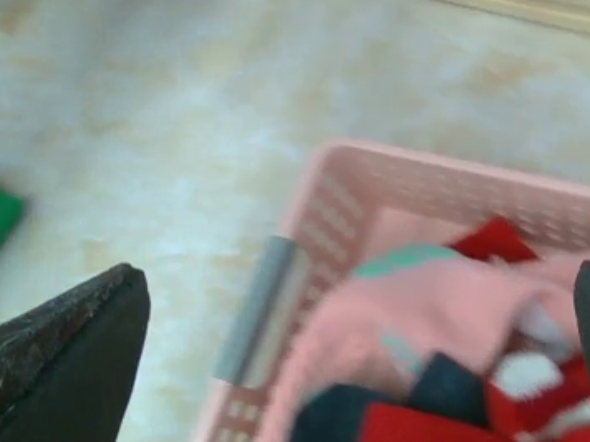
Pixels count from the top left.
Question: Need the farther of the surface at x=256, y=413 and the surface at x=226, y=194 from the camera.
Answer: The surface at x=226, y=194

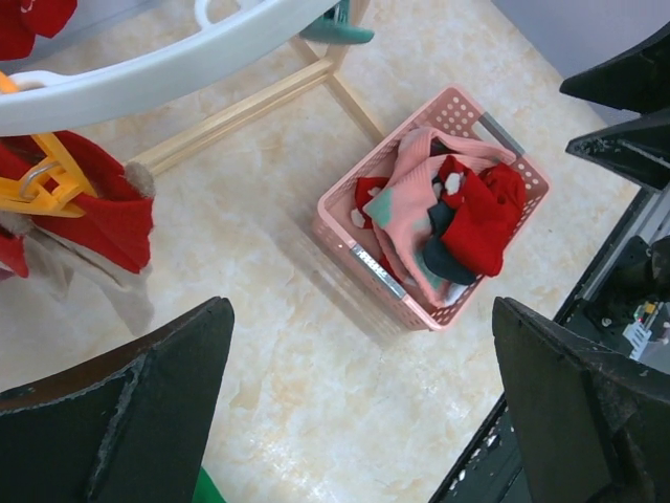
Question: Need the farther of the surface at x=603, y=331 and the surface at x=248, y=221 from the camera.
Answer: The surface at x=603, y=331

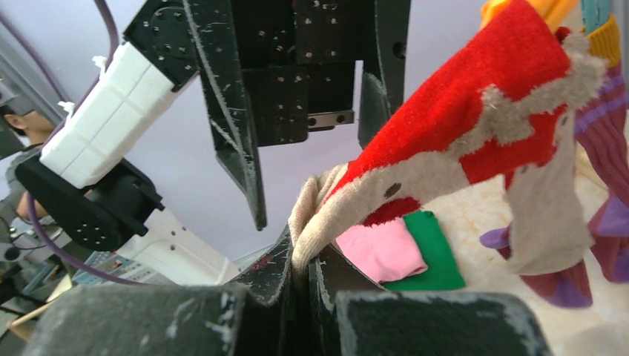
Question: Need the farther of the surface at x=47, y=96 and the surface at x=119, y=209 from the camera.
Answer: The surface at x=47, y=96

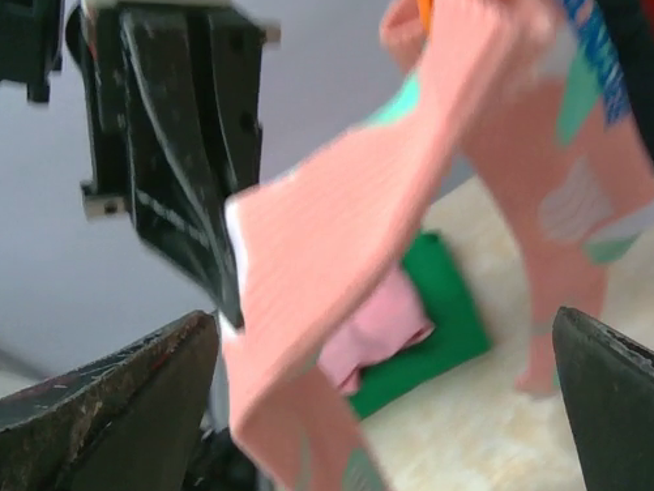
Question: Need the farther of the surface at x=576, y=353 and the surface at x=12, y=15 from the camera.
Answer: The surface at x=12, y=15

